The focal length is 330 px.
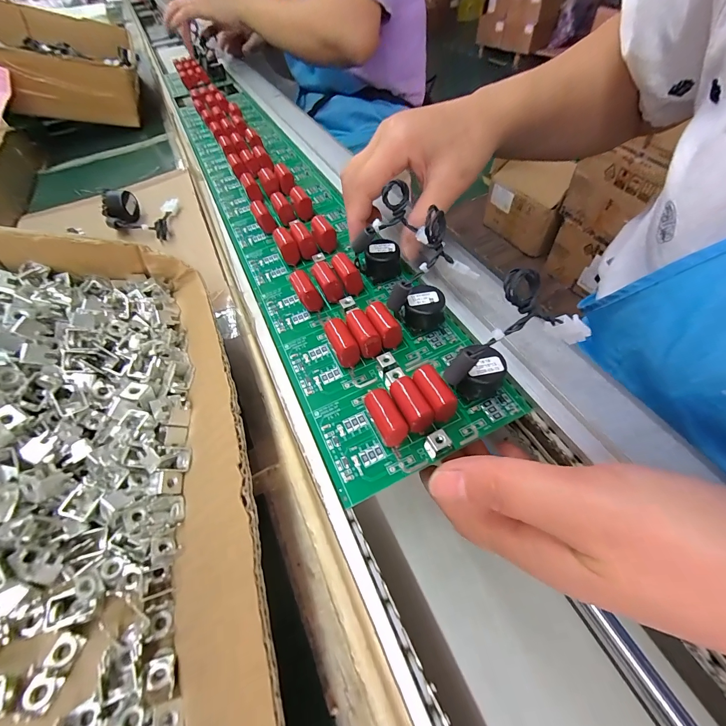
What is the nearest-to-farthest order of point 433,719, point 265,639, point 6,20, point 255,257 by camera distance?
point 265,639 → point 433,719 → point 255,257 → point 6,20

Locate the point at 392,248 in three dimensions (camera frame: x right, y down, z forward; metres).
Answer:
(0.023, -0.089, 0.255)

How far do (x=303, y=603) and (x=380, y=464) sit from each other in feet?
0.238

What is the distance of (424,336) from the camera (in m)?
0.232

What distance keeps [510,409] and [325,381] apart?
0.116m

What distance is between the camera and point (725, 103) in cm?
18.7

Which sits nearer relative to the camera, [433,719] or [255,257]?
[433,719]

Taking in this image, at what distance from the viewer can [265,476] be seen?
0.556 ft

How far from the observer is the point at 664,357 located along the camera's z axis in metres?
0.204

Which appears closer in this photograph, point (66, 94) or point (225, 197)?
point (225, 197)

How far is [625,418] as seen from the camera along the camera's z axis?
0.177m

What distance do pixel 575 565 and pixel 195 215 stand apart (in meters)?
0.399

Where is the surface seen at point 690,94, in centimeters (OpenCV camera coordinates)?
(22.7, -18.6, 22.7)

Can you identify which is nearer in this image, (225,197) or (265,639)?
(265,639)

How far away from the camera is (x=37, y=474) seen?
13.6cm

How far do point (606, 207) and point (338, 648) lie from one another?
1138 millimetres

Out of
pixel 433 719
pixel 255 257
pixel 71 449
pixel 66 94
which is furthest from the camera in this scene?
pixel 66 94

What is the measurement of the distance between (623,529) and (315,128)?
52.3 centimetres

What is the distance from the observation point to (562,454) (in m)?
0.180

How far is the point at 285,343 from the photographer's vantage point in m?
0.242

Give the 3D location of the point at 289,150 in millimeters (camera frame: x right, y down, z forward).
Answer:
(-98, -285, 438)

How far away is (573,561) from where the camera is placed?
0.104 meters

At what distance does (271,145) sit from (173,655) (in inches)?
21.00
